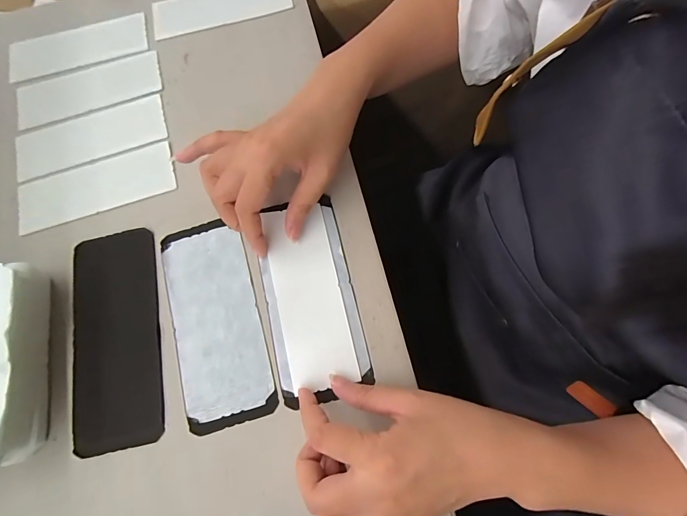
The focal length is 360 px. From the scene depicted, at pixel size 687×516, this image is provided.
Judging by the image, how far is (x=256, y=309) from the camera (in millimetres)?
293

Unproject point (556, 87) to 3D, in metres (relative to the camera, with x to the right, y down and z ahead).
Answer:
(0.127, -0.101, 0.215)

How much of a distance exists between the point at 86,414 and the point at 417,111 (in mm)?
587

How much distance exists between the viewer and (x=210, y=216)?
0.314m

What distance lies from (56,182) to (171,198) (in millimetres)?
112

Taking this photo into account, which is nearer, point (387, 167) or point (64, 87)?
point (64, 87)

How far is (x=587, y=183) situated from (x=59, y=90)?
1.542 feet

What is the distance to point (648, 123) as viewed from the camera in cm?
19.0

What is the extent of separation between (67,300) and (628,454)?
43.3cm

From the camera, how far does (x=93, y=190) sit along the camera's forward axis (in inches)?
12.90

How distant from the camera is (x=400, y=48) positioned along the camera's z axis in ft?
0.984

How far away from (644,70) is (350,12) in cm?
31.8

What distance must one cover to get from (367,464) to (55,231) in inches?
12.73

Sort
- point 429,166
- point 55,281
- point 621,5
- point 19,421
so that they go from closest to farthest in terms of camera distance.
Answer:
1. point 621,5
2. point 19,421
3. point 55,281
4. point 429,166

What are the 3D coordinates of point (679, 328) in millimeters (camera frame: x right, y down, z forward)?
(192, 40, 206)

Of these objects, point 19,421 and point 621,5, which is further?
point 19,421

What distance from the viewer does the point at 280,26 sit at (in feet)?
1.201

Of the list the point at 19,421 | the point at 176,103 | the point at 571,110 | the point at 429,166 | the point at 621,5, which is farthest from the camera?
the point at 429,166

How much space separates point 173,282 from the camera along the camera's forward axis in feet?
0.993

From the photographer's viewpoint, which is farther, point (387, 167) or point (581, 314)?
point (387, 167)

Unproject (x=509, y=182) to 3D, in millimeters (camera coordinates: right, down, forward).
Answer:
(171, -78, 372)

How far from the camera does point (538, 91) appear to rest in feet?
0.739

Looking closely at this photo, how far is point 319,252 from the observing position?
29.6cm
